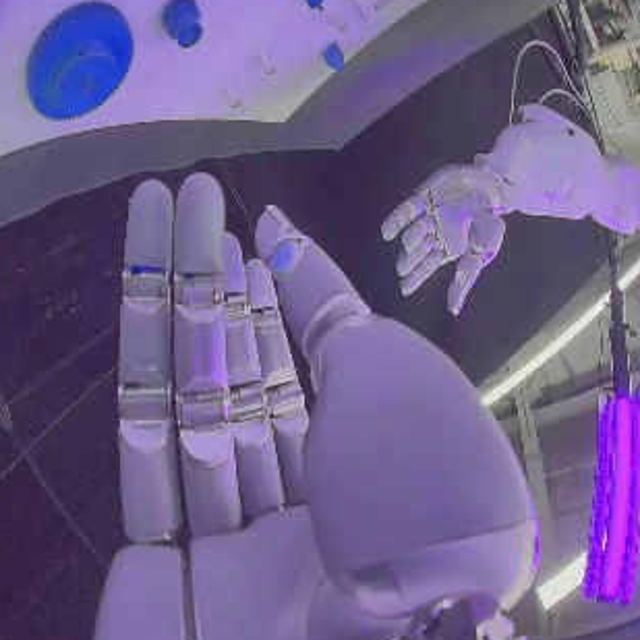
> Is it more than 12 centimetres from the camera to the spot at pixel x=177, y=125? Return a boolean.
True
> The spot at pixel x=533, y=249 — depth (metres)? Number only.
1.009
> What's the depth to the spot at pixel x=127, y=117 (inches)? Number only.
6.7
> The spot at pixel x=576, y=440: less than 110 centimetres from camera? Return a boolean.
False
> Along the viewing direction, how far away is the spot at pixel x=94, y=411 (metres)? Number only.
0.545
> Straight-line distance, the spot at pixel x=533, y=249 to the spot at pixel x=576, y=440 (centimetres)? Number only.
212.1
